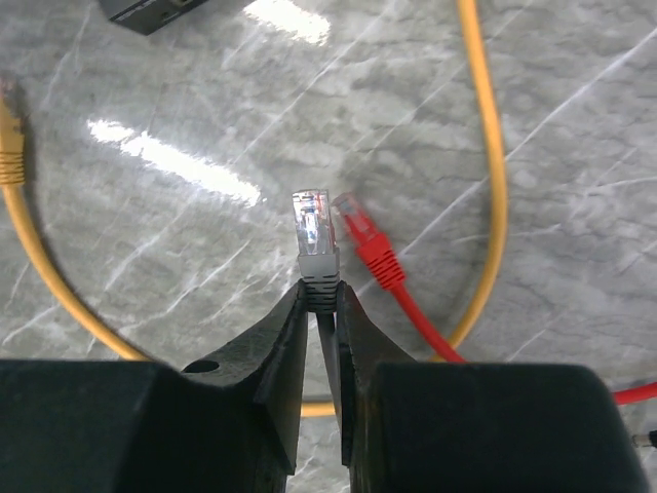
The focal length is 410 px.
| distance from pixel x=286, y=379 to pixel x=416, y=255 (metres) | 0.103 |
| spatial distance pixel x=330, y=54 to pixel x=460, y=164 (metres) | 0.068 |
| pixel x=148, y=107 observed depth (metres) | 0.164 |
